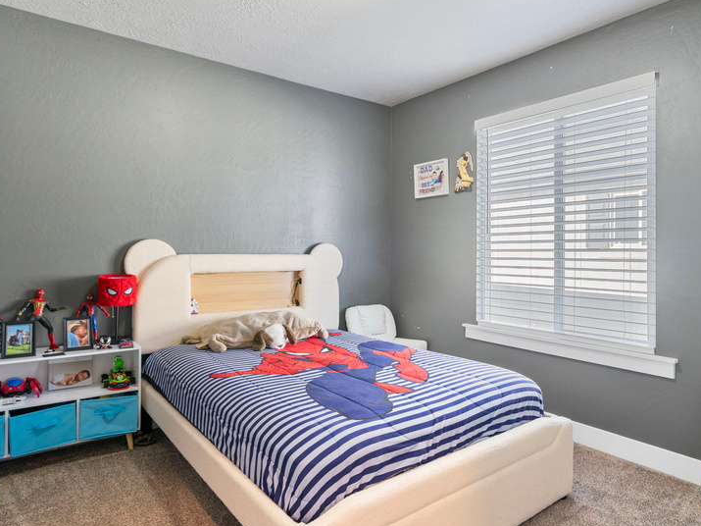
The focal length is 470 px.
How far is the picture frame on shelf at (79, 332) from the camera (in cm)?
272.3
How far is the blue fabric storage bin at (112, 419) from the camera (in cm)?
262.5
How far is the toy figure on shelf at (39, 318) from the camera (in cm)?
262.1
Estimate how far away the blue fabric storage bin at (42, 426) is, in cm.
242.4
